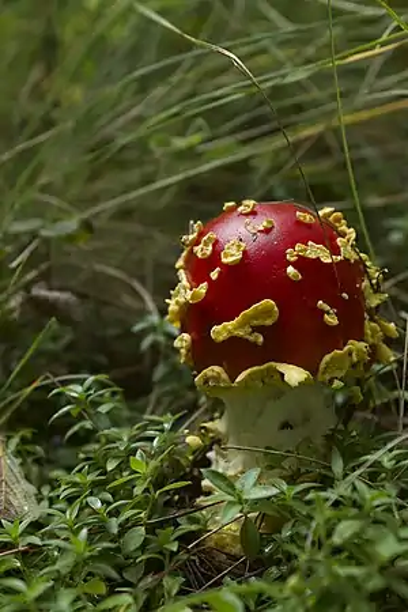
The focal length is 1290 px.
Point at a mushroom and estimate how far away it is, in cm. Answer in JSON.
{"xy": [276, 323], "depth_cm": 39.5}
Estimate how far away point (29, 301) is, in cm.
53.9
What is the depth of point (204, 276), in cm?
40.9
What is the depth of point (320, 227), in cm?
40.9
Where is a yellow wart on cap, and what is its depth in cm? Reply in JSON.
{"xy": [248, 323], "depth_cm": 39.4}
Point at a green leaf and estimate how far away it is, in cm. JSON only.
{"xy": [249, 539], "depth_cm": 35.4}
